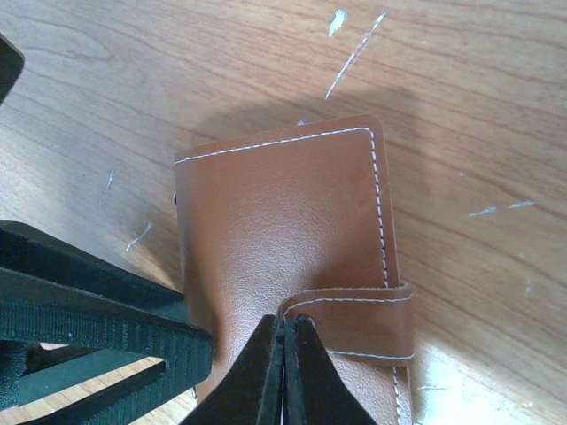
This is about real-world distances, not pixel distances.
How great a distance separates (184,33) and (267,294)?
106mm

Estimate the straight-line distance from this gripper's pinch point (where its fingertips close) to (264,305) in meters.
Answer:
0.01

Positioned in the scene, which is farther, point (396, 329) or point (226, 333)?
point (226, 333)

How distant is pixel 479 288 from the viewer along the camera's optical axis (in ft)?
0.32

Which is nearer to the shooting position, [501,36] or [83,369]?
[501,36]

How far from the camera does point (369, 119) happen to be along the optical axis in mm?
91

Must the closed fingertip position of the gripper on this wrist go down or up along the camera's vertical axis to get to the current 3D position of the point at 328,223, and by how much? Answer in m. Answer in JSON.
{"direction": "up", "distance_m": 0.029}

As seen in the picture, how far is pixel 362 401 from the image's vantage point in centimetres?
9.8

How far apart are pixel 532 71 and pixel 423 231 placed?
50 mm

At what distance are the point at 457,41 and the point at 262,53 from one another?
6.3 cm

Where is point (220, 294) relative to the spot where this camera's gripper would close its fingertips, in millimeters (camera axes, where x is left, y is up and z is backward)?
(22, 5, -17)

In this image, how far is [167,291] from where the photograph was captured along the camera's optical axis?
138 millimetres

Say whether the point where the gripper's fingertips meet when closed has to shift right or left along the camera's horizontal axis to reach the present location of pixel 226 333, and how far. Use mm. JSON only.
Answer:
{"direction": "left", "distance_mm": 20}

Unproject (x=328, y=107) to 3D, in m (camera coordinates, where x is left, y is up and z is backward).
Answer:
(-0.015, 0.034, -0.113)

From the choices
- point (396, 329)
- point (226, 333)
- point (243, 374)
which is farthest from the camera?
point (226, 333)

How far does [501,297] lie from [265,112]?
94 millimetres

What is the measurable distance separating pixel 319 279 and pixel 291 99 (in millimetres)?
61

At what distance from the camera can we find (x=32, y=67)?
18.0 centimetres

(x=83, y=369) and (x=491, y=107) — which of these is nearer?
(x=491, y=107)

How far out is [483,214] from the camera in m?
0.10

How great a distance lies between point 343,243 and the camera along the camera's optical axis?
9.6 centimetres

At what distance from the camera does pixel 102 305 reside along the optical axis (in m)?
0.10

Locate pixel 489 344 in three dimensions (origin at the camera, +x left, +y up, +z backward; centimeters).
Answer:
(-5.9, -3.8, -9.8)

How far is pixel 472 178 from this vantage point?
0.318ft

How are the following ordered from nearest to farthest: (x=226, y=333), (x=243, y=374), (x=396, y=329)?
(x=243, y=374), (x=396, y=329), (x=226, y=333)

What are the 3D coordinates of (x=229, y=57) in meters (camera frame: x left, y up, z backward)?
(0.020, 0.057, -0.128)
